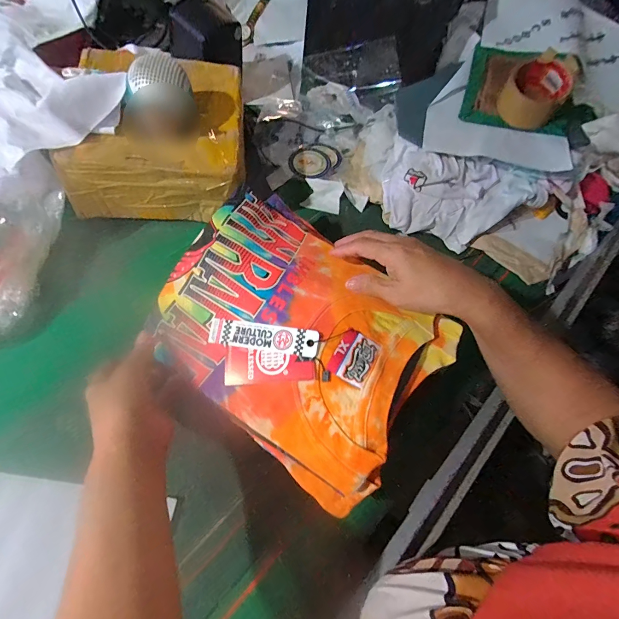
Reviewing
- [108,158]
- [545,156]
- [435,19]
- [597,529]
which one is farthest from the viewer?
[435,19]

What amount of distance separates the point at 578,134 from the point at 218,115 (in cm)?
54.0

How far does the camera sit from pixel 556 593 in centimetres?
20.7

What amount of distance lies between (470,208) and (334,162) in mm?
238

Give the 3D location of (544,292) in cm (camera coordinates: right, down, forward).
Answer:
(37.7, -2.7, 56.3)

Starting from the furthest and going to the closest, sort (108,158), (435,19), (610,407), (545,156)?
(435,19)
(545,156)
(108,158)
(610,407)

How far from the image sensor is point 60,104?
0.398 m

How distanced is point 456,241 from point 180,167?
41.7cm

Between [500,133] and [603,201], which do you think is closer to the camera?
[500,133]

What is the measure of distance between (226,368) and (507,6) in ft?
2.515

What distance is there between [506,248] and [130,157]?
556 mm

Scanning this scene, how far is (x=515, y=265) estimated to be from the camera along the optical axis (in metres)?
0.557

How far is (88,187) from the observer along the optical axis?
1.455 feet

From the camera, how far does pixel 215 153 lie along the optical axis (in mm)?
449

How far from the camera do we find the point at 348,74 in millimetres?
665

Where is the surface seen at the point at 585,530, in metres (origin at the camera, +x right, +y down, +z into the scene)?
(0.199, 0.160, 0.253)

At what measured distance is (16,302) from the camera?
41.6 centimetres

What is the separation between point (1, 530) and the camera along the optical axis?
34.0 centimetres

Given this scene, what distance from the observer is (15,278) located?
0.418m

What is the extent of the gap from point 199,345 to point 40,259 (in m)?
0.260

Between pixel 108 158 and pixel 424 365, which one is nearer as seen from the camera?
pixel 424 365

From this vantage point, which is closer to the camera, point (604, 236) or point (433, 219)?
point (433, 219)

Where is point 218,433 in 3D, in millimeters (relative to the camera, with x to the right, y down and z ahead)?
(-102, 139, 393)
